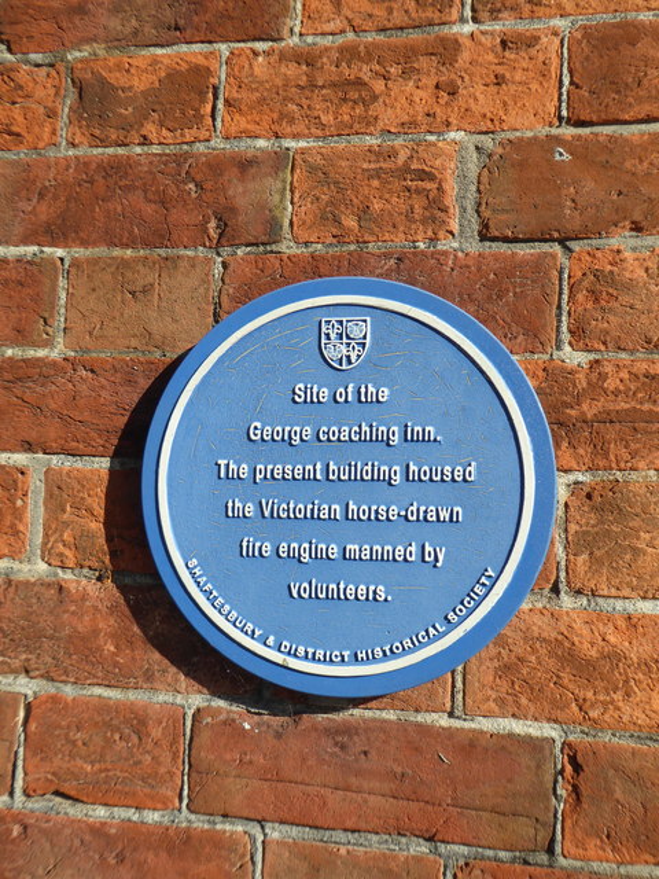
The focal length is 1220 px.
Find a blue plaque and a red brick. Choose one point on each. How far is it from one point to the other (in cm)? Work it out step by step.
Blue plaque: pixel (349, 488), depth: about 76.2 cm
Red brick: pixel (374, 776), depth: about 75.7 cm
Offset across the image: about 18.0 cm
Depth offset = 76.2 - 75.7 = 0.5 cm
Straight-line distance = sqrt(offset across the image^2 + depth offset^2) = sqrt(18.0^2 + 0.5^2) = 18.0 cm
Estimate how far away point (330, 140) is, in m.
0.803
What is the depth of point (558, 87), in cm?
77.8
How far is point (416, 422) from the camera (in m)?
0.757
